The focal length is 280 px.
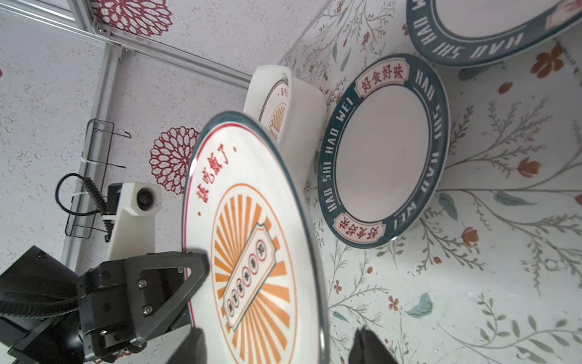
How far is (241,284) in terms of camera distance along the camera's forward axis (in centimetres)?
16.9

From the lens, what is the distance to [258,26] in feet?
1.938

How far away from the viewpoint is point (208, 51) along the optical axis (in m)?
0.691

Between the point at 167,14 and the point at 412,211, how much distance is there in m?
0.620

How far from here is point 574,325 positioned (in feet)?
0.468

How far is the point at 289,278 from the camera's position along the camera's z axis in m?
0.129

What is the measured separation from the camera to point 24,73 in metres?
0.580

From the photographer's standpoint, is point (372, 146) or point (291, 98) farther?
point (291, 98)

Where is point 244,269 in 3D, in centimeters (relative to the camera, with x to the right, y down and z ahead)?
(-2.9, 5.0, 16.7)

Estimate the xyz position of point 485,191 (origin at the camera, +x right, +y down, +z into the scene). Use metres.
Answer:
(0.132, 0.007, 0.192)

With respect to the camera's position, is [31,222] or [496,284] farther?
[31,222]

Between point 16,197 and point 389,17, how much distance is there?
0.753m

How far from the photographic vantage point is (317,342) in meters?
0.102

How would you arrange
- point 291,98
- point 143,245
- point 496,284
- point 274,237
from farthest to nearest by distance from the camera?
point 291,98
point 143,245
point 496,284
point 274,237

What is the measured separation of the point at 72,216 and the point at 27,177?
0.403 feet

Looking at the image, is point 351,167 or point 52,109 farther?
point 52,109

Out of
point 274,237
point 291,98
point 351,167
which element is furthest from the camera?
point 291,98

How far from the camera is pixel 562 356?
5.69 inches

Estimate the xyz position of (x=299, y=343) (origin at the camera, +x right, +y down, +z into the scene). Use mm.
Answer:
(4, 66, 120)

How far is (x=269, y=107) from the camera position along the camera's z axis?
0.544 m

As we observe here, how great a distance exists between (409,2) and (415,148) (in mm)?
130

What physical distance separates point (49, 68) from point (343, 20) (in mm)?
643

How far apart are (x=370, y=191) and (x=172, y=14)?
562 mm
